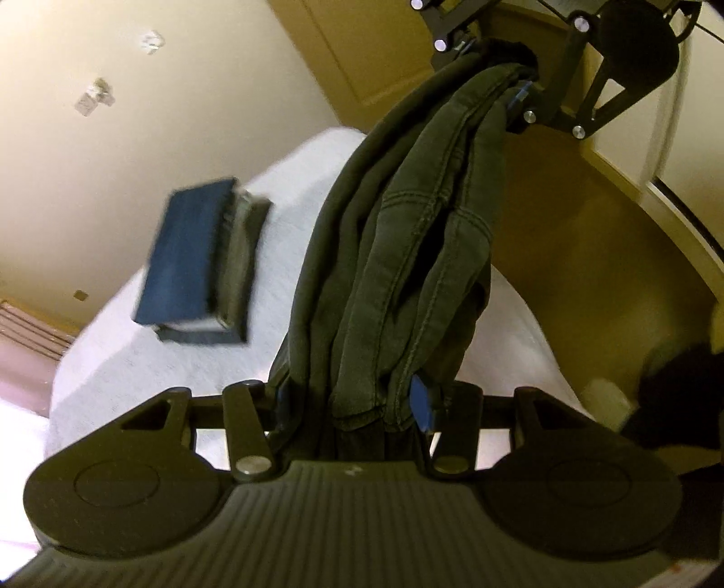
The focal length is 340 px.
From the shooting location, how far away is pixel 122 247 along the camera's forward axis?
58.95 inches

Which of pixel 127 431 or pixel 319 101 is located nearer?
pixel 127 431

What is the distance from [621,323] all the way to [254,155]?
1699 millimetres

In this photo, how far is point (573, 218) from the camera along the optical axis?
1.085 m

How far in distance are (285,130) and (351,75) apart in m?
0.408

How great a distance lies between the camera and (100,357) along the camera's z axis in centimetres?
78.6

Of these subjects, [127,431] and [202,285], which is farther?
[202,285]

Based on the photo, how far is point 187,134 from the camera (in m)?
1.211

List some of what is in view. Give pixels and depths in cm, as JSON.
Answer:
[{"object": "cream wall", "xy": [91, 203], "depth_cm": 120.2}, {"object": "wooden door", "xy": [371, 54], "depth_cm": 114.6}, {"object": "bed", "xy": [150, 375], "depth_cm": 65.9}]

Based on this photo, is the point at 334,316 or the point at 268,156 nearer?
the point at 334,316

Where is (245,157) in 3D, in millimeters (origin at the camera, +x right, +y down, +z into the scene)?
(-566, -684, 1440)

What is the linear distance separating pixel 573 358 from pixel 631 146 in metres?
0.821

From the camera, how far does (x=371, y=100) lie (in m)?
1.350

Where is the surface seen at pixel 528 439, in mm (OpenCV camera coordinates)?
(39, 33, 67)

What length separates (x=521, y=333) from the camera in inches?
15.55

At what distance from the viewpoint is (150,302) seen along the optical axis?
581 millimetres

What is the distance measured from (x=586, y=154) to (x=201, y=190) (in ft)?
4.835

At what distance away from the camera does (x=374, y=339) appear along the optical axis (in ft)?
0.398
